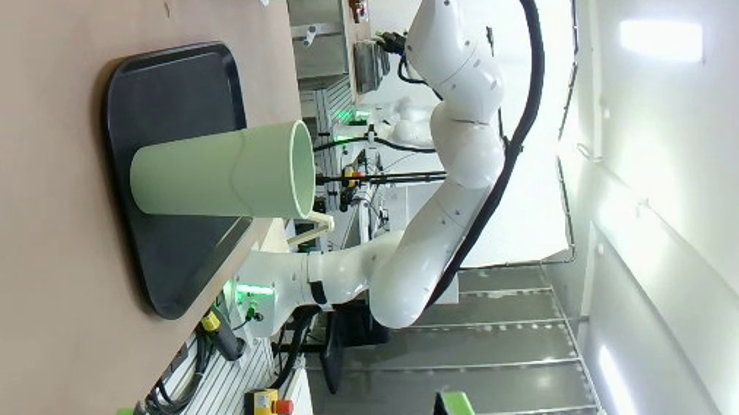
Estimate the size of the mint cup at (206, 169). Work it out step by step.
True size ≈ 16.9 cm
Edge pixels: (130, 169), (314, 169)
Size in the image = 314 - 130 = 184 px
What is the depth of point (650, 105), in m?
2.503
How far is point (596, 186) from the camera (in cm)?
353.8
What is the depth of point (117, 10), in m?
0.470
